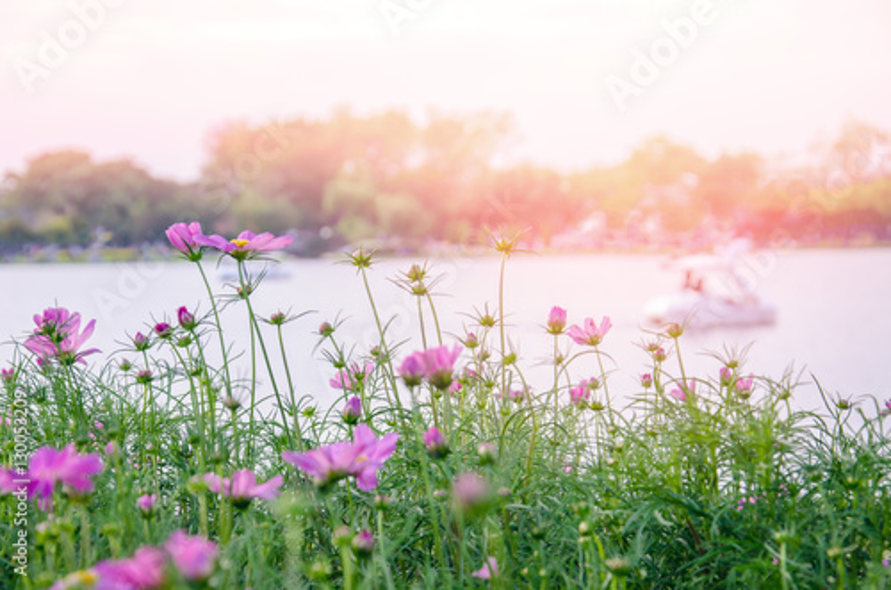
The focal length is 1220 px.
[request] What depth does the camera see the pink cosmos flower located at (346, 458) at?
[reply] roughly 0.780 meters
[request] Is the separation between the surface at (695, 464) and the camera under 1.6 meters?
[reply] yes
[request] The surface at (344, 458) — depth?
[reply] roughly 0.780 meters
